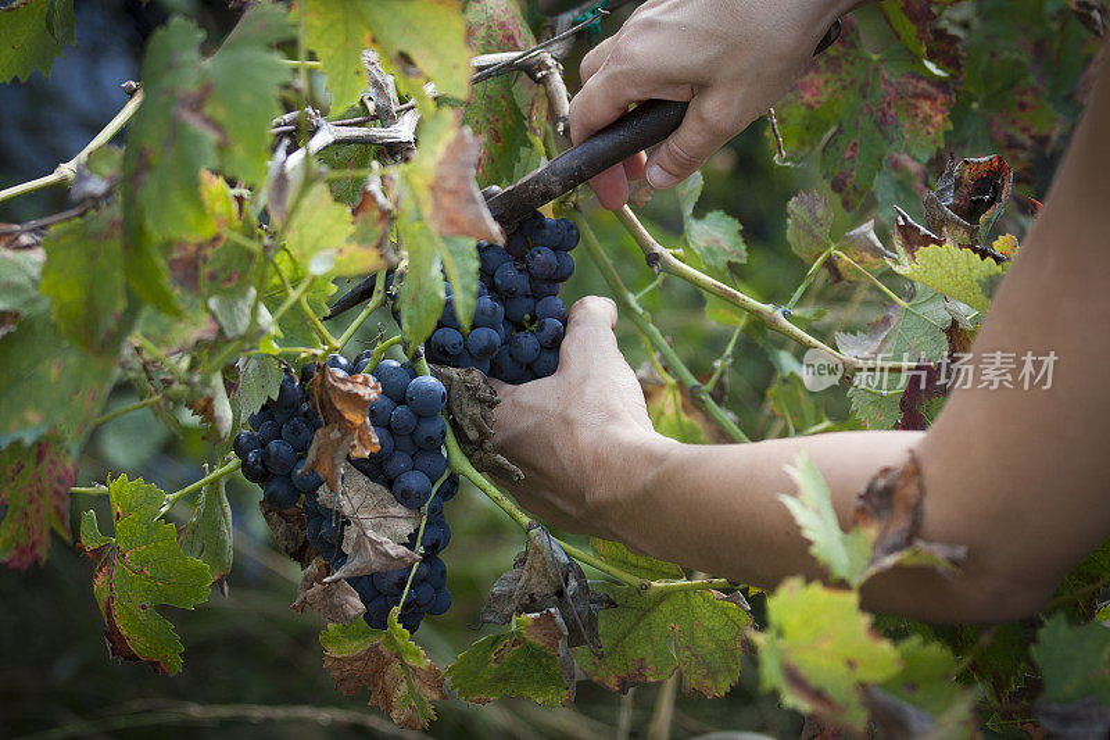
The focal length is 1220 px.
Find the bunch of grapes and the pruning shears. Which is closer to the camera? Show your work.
Bunch of grapes: pixel (386, 467), depth ≈ 42.9 cm
Pruning shears: pixel (575, 165), depth ≈ 47.3 cm
Comparison: 42.9 < 47.3
Closer to the camera: bunch of grapes
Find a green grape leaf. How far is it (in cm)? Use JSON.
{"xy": [142, 575], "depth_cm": 44.1}
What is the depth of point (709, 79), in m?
0.48
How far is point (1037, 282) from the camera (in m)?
0.35
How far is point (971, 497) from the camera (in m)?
0.35
